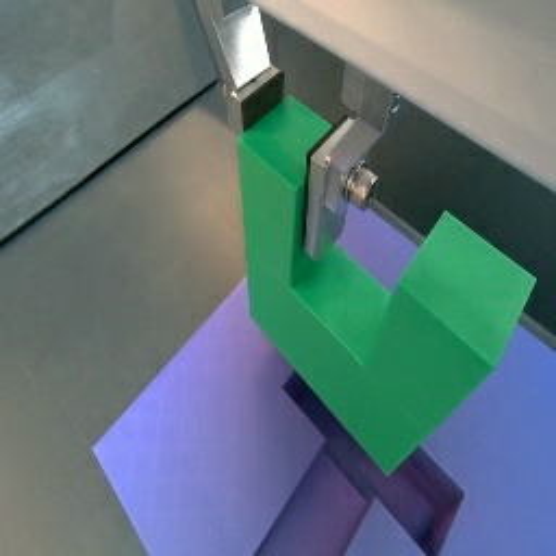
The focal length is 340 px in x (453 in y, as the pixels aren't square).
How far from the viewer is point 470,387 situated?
0.329 feet

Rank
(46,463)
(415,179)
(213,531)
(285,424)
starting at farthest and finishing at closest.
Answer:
(415,179) > (46,463) > (285,424) > (213,531)

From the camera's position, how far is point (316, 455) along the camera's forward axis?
0.193 metres

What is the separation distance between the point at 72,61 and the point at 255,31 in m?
0.339

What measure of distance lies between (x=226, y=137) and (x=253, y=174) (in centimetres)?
28.6

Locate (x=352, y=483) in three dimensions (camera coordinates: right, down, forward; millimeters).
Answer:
(54, 103, 224)

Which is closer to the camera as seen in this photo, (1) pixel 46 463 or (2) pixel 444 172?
(1) pixel 46 463

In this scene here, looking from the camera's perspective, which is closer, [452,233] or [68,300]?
[452,233]

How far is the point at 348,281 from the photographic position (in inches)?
6.25

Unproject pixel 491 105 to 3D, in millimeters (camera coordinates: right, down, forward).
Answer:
(40, -24, 61)

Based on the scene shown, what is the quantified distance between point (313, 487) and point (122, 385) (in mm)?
163

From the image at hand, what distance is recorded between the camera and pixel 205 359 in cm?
22.0

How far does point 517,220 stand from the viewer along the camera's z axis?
26.8 centimetres

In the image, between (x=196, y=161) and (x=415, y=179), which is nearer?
(x=415, y=179)

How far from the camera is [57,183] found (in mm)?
358

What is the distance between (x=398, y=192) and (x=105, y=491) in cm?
31.8

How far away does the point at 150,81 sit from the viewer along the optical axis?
1.335 feet

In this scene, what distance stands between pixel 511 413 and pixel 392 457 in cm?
9.5

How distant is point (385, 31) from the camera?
70mm

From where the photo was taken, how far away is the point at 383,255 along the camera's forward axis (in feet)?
0.832

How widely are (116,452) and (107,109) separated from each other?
1.002 ft

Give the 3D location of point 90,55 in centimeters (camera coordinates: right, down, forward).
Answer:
(-20.3, -18.7, 37.6)

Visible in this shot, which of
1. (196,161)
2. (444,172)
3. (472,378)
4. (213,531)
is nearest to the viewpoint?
(472,378)
